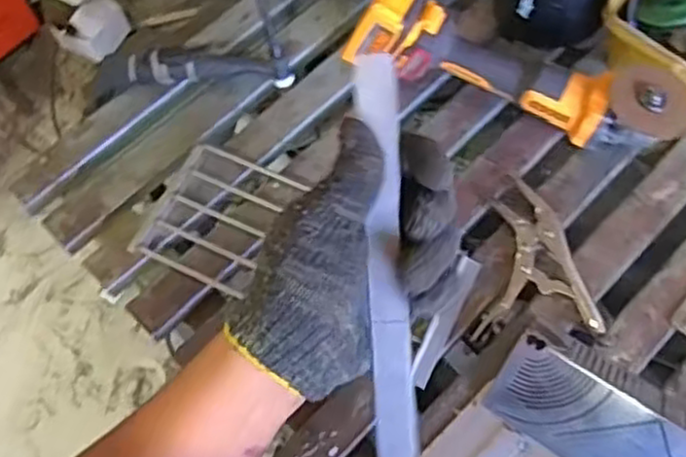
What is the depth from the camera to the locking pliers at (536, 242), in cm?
79.2
